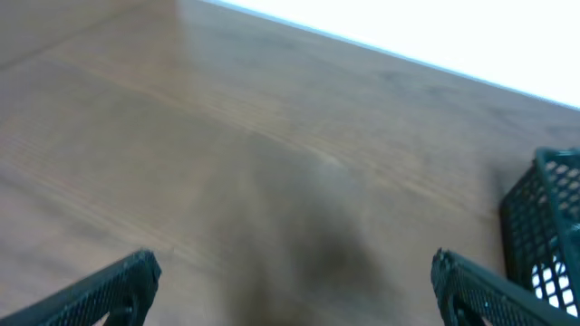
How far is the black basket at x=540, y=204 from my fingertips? Approximately 32.3 cm.
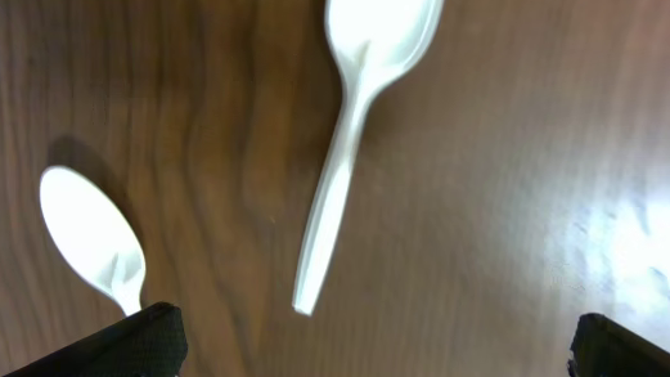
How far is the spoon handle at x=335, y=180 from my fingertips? Approximately 8.8 cm.
